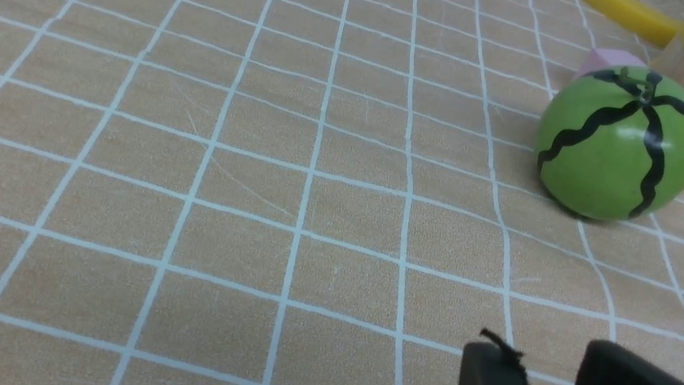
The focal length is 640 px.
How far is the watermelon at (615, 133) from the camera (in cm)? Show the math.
True span ≈ 7.2 cm
Edge pixels: (598, 70), (639, 214)
Span in pixels = sqrt((639 - 598)^2 + (214 - 70)^2) = 150 px
Distance = focal length * true span / span in pixels = 640 * 7.2 / 150 = 30.7 cm
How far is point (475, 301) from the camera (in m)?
0.274
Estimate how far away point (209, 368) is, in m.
0.218
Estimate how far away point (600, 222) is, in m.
0.339
